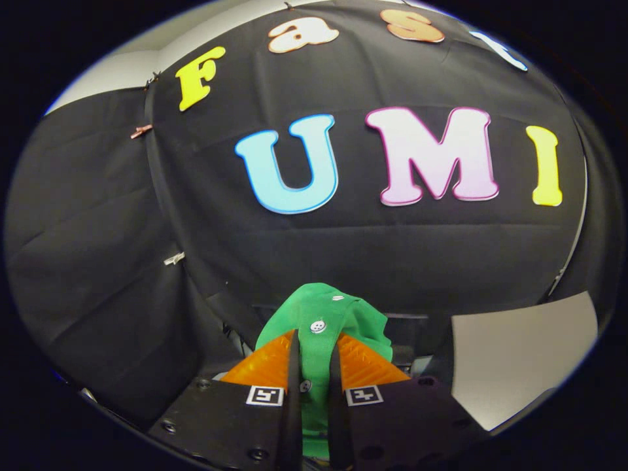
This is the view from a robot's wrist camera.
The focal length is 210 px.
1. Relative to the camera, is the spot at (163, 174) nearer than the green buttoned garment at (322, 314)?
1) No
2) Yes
1
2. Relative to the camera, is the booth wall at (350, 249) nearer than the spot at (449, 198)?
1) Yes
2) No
2
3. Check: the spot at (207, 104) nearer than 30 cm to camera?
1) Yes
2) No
2
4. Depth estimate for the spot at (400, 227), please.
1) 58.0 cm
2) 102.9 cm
1
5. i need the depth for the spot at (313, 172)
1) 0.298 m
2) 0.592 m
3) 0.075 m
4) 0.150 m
2
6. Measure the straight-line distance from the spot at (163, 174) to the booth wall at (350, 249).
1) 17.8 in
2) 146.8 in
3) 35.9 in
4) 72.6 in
3
